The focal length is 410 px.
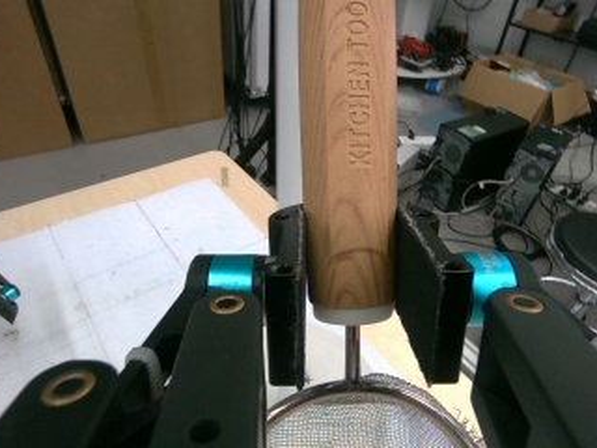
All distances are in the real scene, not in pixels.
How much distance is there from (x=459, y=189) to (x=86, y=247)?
58.45 inches

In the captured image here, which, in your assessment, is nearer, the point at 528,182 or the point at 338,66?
the point at 338,66

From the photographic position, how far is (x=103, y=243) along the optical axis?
592 millimetres

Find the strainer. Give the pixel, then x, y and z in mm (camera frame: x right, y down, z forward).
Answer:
[351,140], at (11, -17, 82)

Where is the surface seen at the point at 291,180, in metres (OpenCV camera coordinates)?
(-0.003, -0.024, 0.218)

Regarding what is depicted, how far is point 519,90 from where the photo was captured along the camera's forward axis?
2.285 meters

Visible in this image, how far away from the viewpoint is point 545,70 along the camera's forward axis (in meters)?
2.460

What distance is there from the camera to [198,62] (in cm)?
198.5

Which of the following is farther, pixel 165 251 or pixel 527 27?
pixel 527 27

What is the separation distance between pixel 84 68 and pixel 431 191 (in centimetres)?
158.5

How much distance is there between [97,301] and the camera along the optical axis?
51.3 cm

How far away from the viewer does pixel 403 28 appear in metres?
2.922

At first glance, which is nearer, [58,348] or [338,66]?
[338,66]

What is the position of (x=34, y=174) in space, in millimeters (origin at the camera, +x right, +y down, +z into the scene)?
(-1123, -210, 1741)

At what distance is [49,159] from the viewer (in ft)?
6.022

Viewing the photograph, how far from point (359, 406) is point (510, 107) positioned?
2.684 metres

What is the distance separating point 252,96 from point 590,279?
1.785 metres

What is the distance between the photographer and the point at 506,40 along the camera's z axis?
294.8cm
